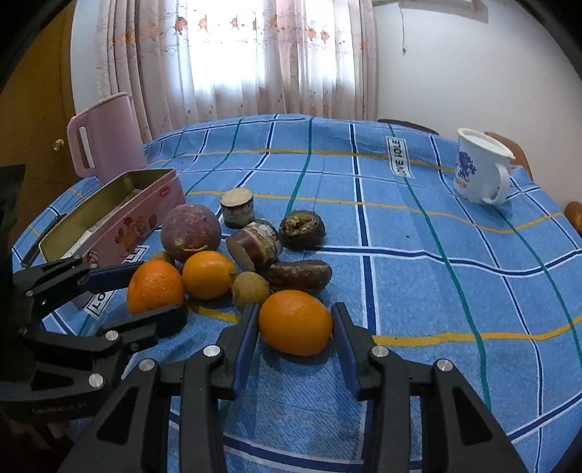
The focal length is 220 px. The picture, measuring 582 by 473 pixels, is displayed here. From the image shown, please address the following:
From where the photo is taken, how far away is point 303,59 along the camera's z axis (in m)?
1.15

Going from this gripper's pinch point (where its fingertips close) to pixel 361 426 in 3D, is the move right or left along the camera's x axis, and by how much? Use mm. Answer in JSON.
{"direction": "right", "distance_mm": 33}

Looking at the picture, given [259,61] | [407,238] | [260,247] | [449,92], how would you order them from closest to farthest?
[260,247]
[407,238]
[259,61]
[449,92]

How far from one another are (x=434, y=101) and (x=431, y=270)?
2.42 m

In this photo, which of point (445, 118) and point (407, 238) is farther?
point (445, 118)

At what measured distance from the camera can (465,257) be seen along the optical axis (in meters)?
0.16

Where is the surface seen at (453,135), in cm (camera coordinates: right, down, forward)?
(160.4, -115.1, 159.0)

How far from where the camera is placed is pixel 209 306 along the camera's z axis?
0.481ft

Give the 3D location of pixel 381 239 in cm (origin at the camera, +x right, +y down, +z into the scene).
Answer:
(7.7, -1.0, 18.7)

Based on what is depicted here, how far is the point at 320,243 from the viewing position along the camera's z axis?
0.626 ft

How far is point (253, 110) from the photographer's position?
1.18m

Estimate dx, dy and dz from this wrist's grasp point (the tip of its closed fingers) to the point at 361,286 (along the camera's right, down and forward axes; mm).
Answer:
(47, -11, 23)

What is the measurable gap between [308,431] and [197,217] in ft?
0.51

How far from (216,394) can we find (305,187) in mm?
248

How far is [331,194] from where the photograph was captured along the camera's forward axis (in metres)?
0.25

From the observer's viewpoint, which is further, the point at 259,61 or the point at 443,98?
the point at 443,98

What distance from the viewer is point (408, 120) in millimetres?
1837

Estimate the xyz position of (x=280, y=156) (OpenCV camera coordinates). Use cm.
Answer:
(-2.3, -16.1, 35.9)

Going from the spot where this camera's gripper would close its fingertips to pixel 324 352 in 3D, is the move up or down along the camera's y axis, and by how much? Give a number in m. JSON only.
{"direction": "down", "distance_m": 0.022}

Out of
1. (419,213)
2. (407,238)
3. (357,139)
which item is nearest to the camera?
(407,238)

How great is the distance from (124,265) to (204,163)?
300mm

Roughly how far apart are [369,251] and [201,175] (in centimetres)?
28.9

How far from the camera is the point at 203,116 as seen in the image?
38.83 inches

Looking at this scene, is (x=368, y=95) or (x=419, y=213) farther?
(x=368, y=95)

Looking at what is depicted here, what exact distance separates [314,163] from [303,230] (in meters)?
0.20

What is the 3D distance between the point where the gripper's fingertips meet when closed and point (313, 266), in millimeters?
29

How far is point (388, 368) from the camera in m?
0.07
